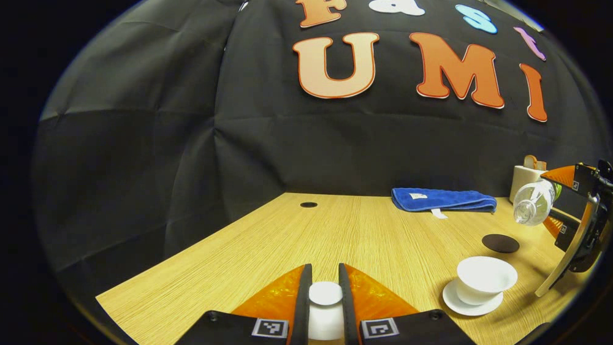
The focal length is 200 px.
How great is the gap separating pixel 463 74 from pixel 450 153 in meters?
0.35

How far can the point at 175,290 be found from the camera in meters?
0.18

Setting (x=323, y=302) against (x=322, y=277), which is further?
(x=322, y=277)

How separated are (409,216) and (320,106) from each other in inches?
19.84

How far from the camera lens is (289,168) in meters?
0.75

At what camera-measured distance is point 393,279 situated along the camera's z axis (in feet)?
0.74

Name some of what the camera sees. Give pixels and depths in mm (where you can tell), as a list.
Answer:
- open teacup [485, 277]
- folded blue towel [443, 200]: 515 mm
- white teacup lid [325, 295]: 94 mm
- dark round coaster [500, 243]
- wooden table [309, 241]: 377 mm
- water bottle [532, 202]

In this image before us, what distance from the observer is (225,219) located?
76.0cm

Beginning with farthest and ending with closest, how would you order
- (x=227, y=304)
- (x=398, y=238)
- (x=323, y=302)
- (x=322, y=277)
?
(x=398, y=238) > (x=322, y=277) > (x=227, y=304) > (x=323, y=302)

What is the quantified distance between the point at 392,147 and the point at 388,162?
0.06 meters

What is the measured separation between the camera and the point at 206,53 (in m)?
0.54

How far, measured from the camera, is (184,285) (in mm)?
196

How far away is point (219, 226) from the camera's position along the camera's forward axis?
71.4 cm

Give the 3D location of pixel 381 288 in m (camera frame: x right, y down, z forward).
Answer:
(0.044, 0.080, 0.093)

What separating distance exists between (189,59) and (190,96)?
16.0 centimetres

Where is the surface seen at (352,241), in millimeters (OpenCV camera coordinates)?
(93, 160, 372)

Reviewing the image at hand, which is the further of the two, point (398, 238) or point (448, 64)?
point (448, 64)

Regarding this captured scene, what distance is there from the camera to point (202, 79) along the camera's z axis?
1.828 feet
